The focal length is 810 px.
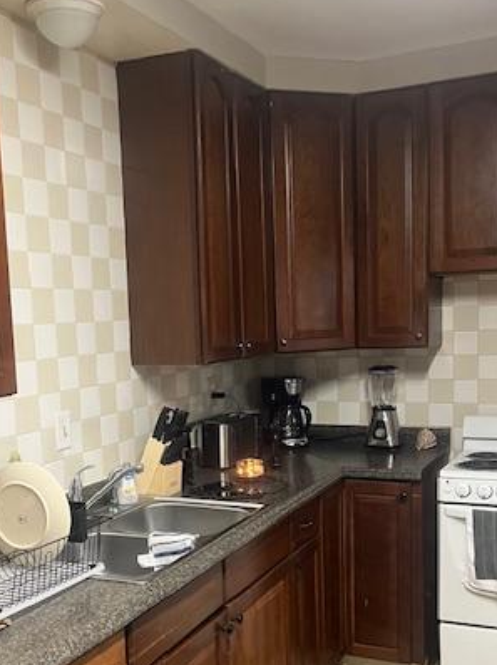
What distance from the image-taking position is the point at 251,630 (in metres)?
2.33

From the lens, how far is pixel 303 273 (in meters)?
3.35

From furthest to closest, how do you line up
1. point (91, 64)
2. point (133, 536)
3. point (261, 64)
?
point (261, 64) > point (91, 64) > point (133, 536)

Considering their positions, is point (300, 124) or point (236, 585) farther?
point (300, 124)

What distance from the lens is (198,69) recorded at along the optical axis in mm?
2761

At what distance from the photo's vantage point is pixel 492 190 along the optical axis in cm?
322

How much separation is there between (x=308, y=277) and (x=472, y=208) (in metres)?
0.69

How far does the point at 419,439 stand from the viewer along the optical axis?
137 inches

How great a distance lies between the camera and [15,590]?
1.72m

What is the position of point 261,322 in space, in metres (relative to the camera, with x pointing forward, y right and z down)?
(3.23, 0.05, -0.04)

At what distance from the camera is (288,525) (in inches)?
104

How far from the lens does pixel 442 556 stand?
2.98 metres

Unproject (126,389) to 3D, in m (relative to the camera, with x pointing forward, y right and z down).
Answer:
(2.83, -0.43, 0.20)

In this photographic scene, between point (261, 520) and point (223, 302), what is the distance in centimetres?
89

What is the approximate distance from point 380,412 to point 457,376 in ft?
1.29

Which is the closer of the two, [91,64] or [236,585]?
[236,585]

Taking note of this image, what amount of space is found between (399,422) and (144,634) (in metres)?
2.09

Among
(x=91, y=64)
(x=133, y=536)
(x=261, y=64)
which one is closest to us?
(x=133, y=536)

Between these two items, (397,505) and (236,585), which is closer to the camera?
(236,585)

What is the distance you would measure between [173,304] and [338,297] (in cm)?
89

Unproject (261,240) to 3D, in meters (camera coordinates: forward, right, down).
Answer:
(3.27, 0.05, -0.36)

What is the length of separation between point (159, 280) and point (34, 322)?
22.0 inches

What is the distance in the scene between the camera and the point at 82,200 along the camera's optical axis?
263 centimetres
